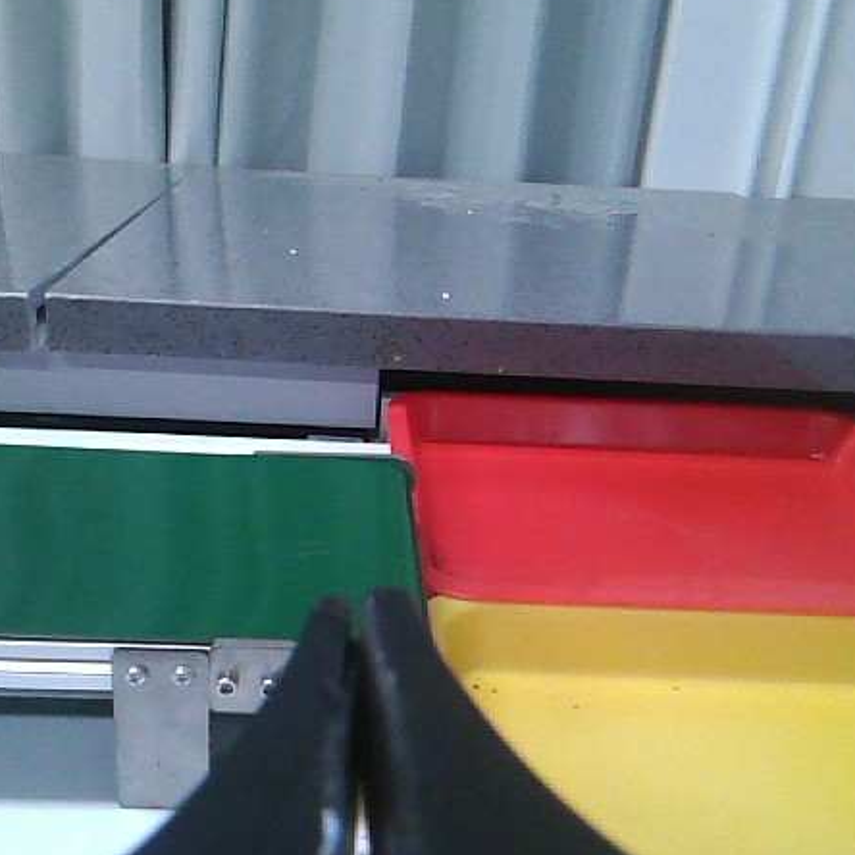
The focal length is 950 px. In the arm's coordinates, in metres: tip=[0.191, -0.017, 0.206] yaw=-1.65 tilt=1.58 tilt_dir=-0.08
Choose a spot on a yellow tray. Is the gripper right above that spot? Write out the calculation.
Yellow tray: pixel (748, 750)
Going straight down, the gripper lands: below the picture
Offset right in the picture ≈ 0.152 m
Offset up in the picture ≈ 0.216 m
Picture right, in the arm's axes = (cos(yaw), sin(yaw)) = (cos(-1.65), sin(-1.65)) = (-0.079, -0.997)
Picture up, in the arm's axes = (-sin(yaw), cos(yaw)) = (0.997, -0.079)
Move = offset right × picture right + offset up × picture up = 0.152 × (-0.079, -0.997) + 0.216 × (0.997, -0.079) = (0.203, -0.169) m
New position = tip + move = (0.191, -0.017) + (0.203, -0.169) = (0.394, -0.186) m
Distance to move = √(0.203² + (-0.169)²) = 0.264 m
Lined up (within 0.02 m)? 0.264 ≥ 0.02, so no
